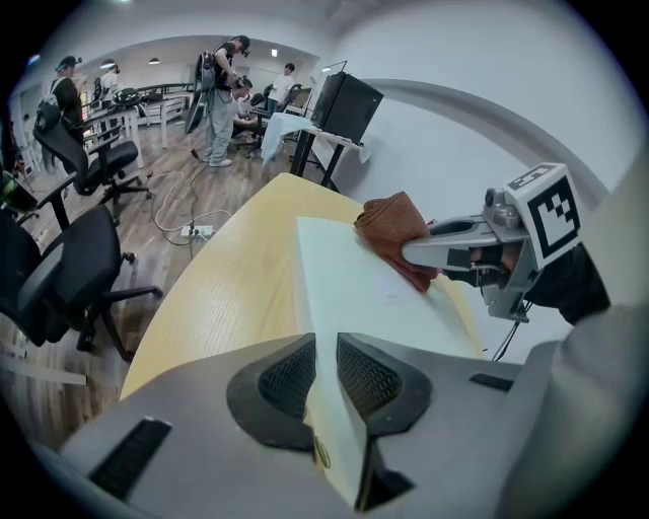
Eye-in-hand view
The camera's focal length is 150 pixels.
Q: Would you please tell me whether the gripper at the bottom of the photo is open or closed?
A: The gripper is nearly closed, with its jaws holding the edge of a pale, flat object.
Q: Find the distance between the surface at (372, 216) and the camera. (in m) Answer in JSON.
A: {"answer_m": 0.170}
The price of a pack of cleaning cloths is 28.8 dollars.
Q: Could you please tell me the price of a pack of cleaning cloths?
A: 28.8 dollars
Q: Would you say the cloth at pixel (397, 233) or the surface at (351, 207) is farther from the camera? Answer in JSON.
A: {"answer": "surface at (351, 207)"}
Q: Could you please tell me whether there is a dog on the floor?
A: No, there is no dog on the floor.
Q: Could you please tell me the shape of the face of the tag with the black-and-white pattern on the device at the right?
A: Roughly square
